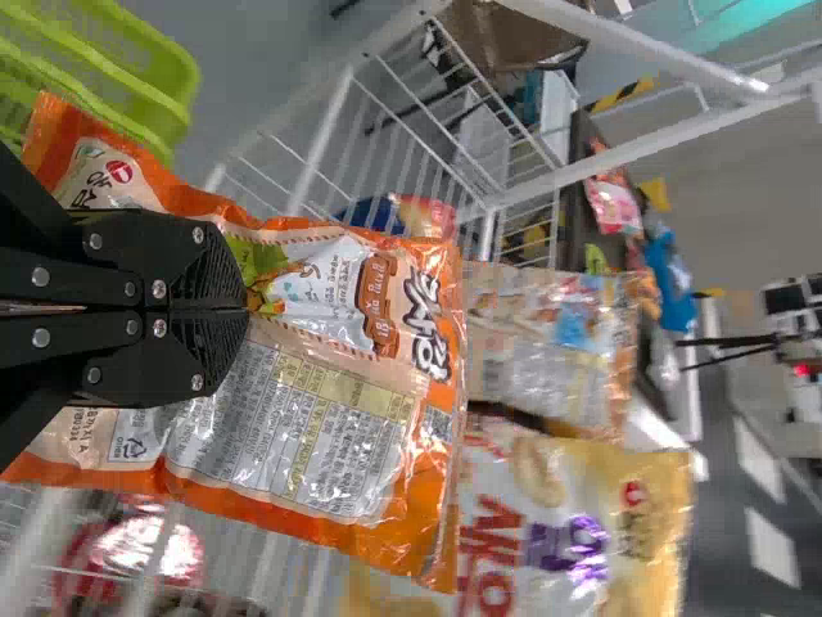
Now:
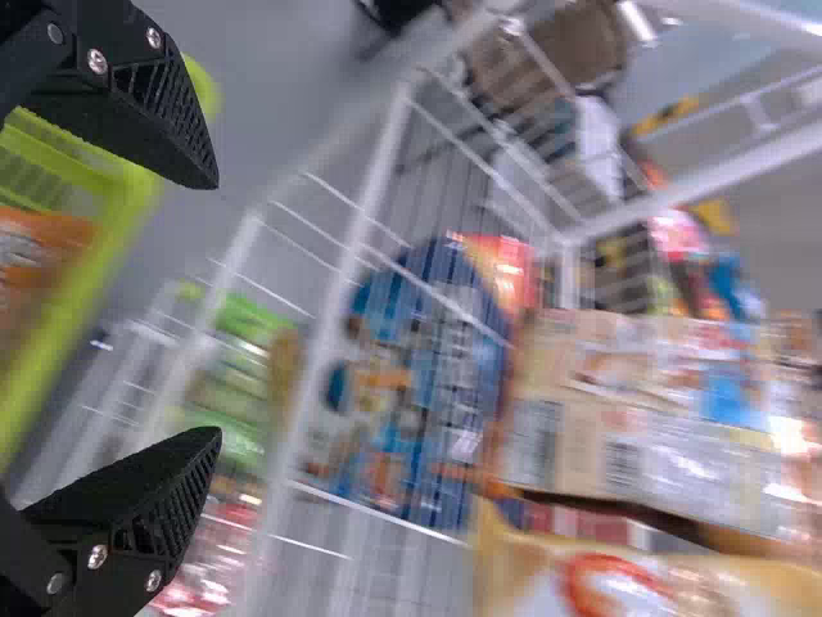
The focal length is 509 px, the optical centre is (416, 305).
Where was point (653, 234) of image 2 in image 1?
[593, 206]
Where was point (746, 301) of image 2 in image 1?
[674, 274]
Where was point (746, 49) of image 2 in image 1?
[701, 36]
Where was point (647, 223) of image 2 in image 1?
[586, 195]
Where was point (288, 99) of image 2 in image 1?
[256, 50]
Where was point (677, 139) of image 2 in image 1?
[629, 118]
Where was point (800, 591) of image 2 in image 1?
[588, 453]
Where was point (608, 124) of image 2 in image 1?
[565, 99]
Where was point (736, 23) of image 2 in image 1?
[609, 41]
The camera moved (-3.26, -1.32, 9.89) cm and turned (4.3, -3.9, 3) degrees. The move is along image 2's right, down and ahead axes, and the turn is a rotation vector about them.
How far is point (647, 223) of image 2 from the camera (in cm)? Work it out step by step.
In image 1: (586, 195)
Lens distortion: small
Corrected for the turn = (586, 195) rotated by (-4.3, 3.9, -3) degrees = (618, 222)
Parallax in x = 618 - 647 = -29 px
Pixels from centre = 618 - 416 = 202 px
Depth = (focal length · move right - pixels from centre · move ahead) / parallax = (509 · (-3.26) - 202 · 9.89) / (-29) = (-1659.34 - 1997.78) / (-29) = -3657.12 / (-29) = 126.1 cm
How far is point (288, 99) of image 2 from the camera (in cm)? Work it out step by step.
In image 1: (256, 50)
Lens distortion: small
Corrected for the turn = (256, 50) rotated by (-4.3, 3.9, -3) degrees = (286, 108)
Parallax in y = 108 - 99 = 9 px, too small to triangulate
Depth by eye ≈ 167.9 cm
